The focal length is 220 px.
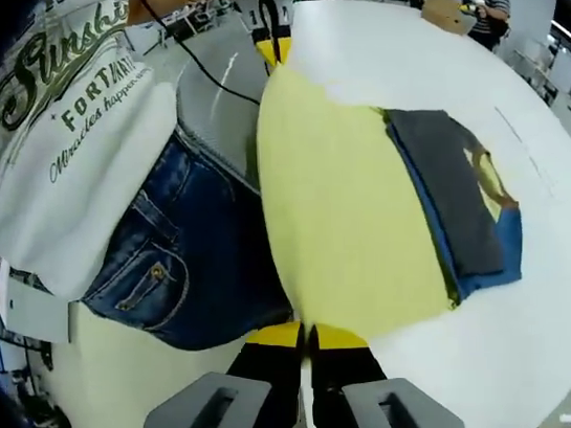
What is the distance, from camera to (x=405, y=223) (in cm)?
23.5

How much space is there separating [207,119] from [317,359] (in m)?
0.238

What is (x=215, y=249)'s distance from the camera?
0.723 ft

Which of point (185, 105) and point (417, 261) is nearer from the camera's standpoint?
point (185, 105)

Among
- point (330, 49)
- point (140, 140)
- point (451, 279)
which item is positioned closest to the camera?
point (140, 140)

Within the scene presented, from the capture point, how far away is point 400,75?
15.98 inches

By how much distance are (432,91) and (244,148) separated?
0.443 metres

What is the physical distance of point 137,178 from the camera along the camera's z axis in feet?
0.429

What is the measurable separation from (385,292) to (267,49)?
336mm

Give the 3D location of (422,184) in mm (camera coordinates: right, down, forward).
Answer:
(190, -42, 265)

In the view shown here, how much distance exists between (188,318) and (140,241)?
4.37 inches

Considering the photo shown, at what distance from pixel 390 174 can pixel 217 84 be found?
0.915 feet

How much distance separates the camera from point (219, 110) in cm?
25.4

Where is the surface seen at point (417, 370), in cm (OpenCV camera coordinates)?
(14.3, 17.5, 16.7)

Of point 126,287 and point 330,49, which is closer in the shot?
point 126,287

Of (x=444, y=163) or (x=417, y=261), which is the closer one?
(x=417, y=261)

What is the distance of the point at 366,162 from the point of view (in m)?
0.270

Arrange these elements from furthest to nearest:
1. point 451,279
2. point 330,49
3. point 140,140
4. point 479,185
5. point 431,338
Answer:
1. point 330,49
2. point 479,185
3. point 451,279
4. point 431,338
5. point 140,140

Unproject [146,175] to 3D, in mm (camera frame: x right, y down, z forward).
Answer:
(-101, -28, 136)

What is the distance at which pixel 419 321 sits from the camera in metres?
0.188

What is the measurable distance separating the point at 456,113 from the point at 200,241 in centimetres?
51.6

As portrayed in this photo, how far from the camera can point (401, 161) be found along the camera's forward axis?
28.2 cm

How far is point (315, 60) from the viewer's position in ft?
1.550
